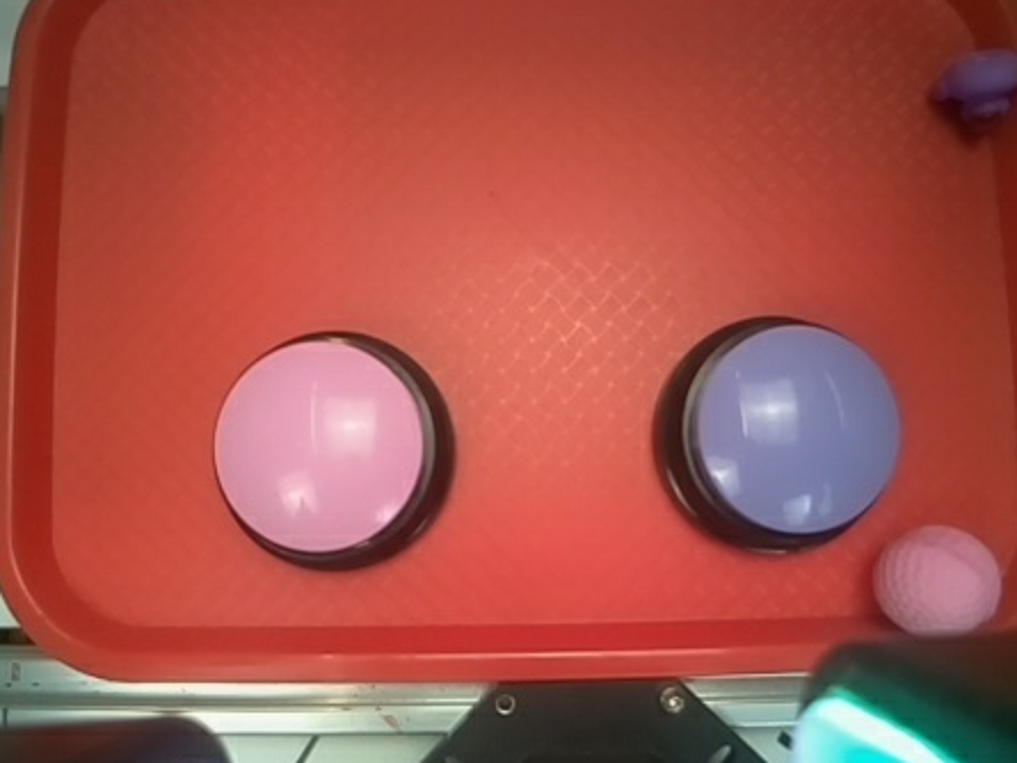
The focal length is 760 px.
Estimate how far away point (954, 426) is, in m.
0.291
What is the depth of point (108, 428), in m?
0.289
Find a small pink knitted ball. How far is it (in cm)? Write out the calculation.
Position in the image: (935, 581)
Opposite edges: (874, 580), (999, 580)
Size in pixels = 999 - 874 = 125 px
Actual size ≈ 4.2 cm
Distance from the camera = focal length × actual size / size in pixels = 760 × 4.2 / 125 = 25.5 cm
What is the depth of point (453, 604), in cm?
28.7
